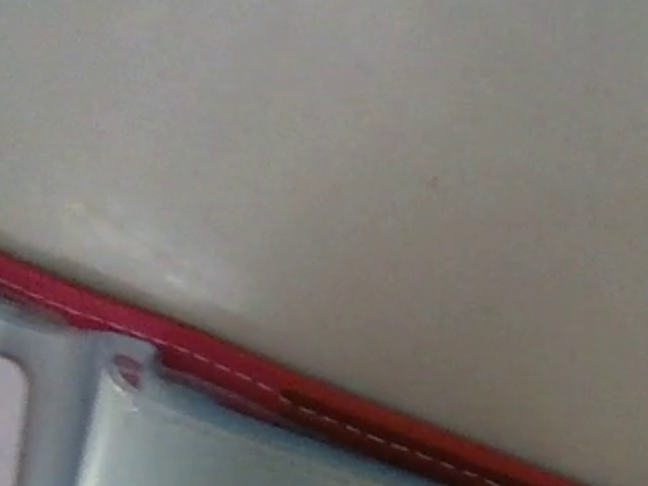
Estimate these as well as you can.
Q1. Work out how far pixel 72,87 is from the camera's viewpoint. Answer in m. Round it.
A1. 0.09 m

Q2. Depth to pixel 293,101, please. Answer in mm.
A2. 88 mm

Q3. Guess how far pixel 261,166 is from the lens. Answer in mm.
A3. 91 mm

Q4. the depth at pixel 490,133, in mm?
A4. 84 mm

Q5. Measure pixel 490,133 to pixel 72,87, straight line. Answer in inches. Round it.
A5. 2 in

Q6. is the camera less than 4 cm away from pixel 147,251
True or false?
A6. false

